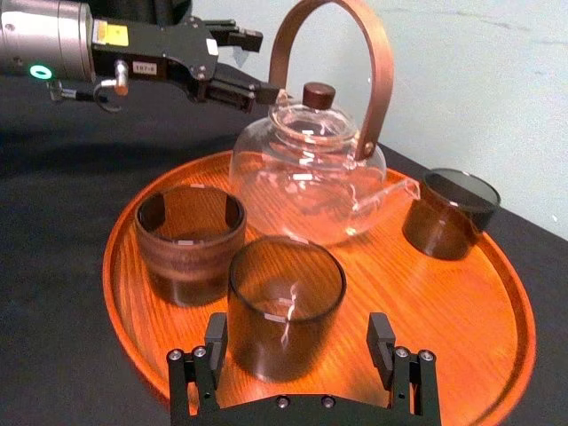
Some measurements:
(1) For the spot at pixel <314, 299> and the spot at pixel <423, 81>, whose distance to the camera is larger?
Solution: spot at pixel <423, 81>
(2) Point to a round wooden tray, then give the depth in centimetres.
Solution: <479, 303>, 28.1 centimeters
